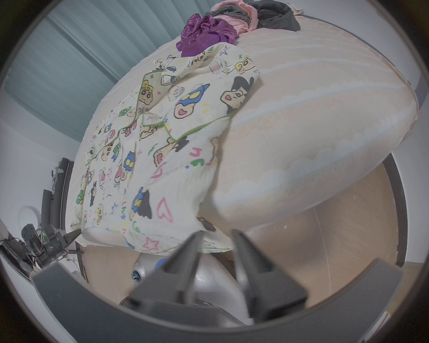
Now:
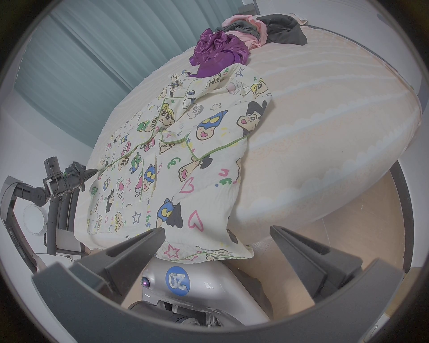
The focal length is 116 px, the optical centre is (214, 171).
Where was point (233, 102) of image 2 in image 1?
[215, 81]
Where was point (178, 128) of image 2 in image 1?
[158, 112]
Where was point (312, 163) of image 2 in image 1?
[302, 141]
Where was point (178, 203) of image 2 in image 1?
[147, 190]
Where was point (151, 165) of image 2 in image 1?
[130, 152]
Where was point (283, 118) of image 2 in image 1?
[269, 94]
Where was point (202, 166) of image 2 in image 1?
[177, 148]
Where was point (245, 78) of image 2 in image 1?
[230, 56]
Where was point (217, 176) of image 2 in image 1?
[188, 156]
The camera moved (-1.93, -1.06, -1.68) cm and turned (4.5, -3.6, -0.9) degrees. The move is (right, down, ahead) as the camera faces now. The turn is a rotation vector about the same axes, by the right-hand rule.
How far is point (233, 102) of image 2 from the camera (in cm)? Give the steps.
Match in image 1: (215, 81)
Lens distortion: too large to triangulate
Depth ≈ 18.5 cm
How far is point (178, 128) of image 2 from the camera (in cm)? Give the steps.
Match in image 1: (158, 112)
Lens distortion: too large to triangulate
Depth ≈ 22.0 cm
